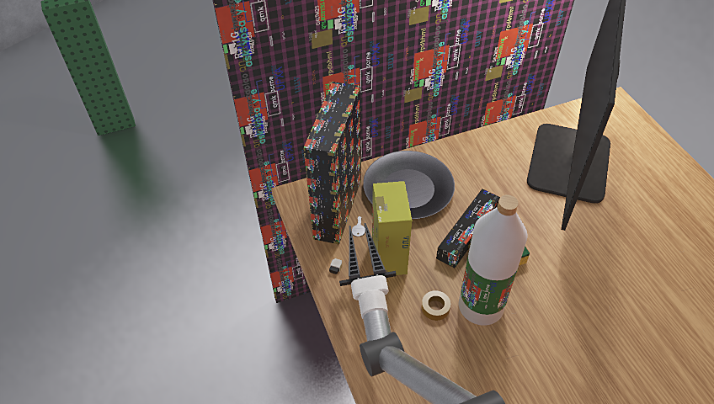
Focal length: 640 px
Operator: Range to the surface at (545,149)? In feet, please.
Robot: 4.9 feet.
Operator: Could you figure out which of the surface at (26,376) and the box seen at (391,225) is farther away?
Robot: The surface at (26,376) is deeper.
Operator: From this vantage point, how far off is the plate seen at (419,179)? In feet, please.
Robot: It's 4.7 feet away.
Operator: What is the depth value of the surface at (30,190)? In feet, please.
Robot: The surface at (30,190) sits about 8.7 feet away.
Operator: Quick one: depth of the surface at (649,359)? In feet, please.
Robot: Around 3.8 feet.
